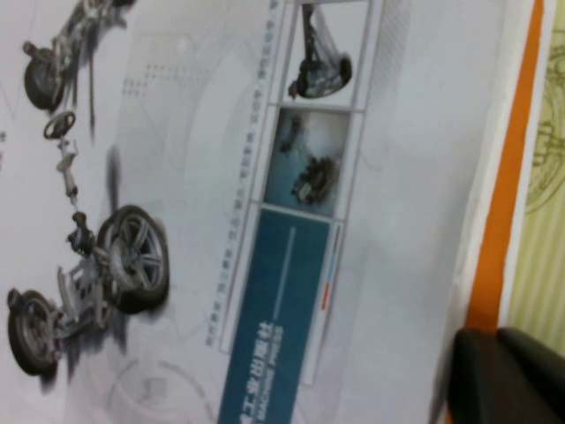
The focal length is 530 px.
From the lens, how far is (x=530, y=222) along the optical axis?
114 mm

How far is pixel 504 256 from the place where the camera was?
0.114 metres

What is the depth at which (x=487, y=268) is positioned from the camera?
11.5 centimetres

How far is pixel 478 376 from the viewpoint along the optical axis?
9.6cm

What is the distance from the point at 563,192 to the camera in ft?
0.375

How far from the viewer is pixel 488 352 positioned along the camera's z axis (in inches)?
3.98

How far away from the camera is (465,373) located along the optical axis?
0.105 metres
